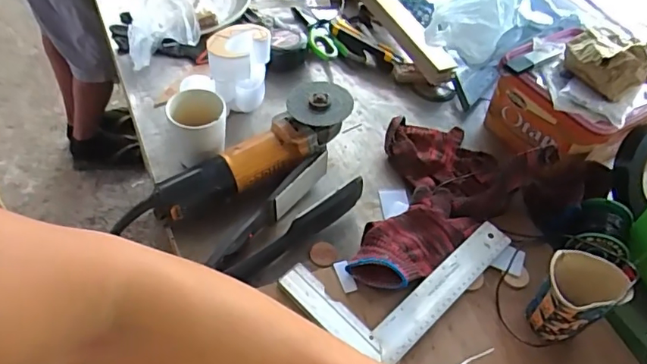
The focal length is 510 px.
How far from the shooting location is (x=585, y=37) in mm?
706

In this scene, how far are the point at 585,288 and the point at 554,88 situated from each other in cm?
29.8

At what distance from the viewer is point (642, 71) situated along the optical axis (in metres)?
0.65

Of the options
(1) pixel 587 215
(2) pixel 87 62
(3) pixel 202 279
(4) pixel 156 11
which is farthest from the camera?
(2) pixel 87 62

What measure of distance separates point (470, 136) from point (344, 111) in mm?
264

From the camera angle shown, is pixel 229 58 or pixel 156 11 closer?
pixel 229 58

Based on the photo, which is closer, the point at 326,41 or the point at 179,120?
the point at 179,120

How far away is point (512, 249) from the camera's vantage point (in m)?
0.63

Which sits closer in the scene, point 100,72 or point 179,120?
point 179,120

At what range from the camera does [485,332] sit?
0.57m

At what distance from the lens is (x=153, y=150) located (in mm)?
715

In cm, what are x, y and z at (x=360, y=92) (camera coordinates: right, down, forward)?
(6.1, -14.7, 84.4)

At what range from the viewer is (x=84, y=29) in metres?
1.23

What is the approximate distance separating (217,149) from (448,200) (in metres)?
0.32

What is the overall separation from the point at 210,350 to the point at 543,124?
598 millimetres

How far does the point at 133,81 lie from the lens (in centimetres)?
81.3

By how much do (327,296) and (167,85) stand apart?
434 millimetres

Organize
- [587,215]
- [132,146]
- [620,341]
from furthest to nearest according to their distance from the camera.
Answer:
[132,146] → [587,215] → [620,341]

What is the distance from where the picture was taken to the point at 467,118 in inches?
32.93

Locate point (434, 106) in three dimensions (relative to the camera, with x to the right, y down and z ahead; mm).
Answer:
(185, -126, 852)

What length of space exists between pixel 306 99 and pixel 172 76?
258 millimetres

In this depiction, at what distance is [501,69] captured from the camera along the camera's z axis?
707 mm

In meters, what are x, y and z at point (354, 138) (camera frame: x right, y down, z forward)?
(0.047, -0.066, 0.775)
